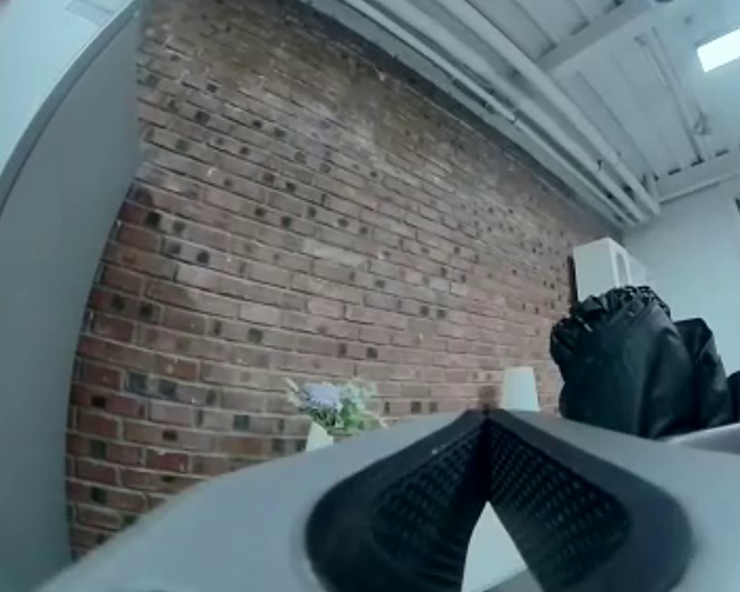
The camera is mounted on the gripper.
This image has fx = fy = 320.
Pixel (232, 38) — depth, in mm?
about 979 mm
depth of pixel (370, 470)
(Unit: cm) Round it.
about 8 cm
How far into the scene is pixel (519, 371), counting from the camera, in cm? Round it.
about 111 cm
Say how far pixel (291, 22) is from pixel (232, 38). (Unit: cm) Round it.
about 29 cm
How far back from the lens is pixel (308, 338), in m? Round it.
about 0.98 m
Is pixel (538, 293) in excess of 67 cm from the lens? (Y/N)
Y
